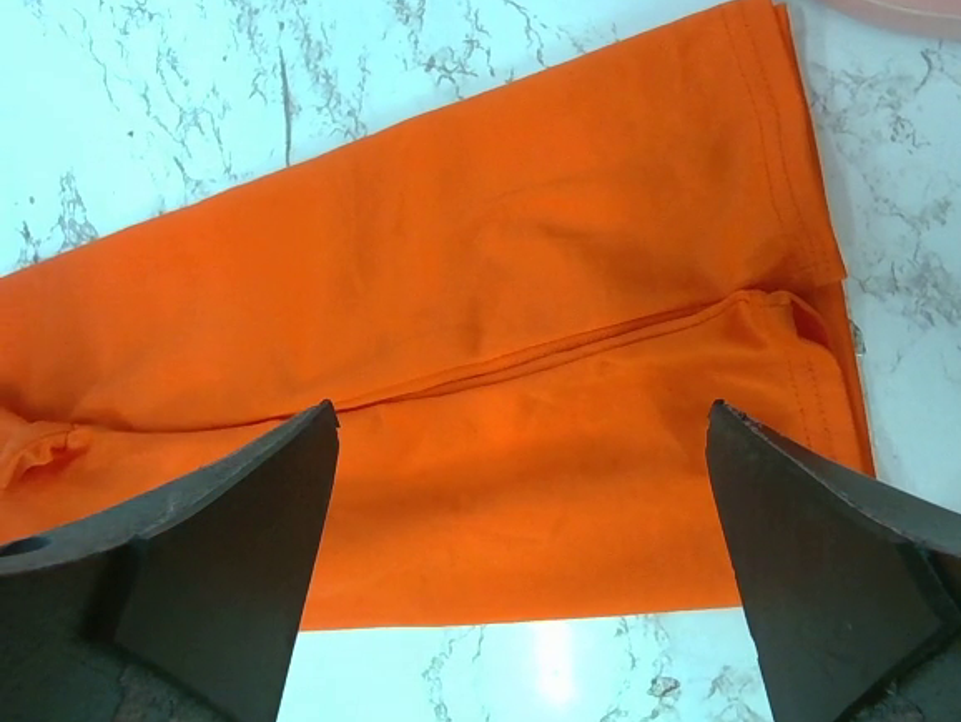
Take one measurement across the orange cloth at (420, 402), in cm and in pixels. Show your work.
True size ≈ 20.9 cm
Opposite edges: (362, 142), (470, 621)
Size in the image = √((470 - 362)² + (621 - 142)²) = 491 px
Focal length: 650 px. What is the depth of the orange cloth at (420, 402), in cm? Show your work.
Distance from the camera = focal length · true size / size in the image = 650 · 20.9 / 491 = 27.7 cm
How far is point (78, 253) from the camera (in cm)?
35.2
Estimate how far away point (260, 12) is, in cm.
31.7
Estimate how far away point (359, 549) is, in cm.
27.5
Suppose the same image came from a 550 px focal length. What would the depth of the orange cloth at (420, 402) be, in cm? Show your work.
Distance from the camera = focal length · true size / size in the image = 550 · 20.9 / 491 = 23.4 cm
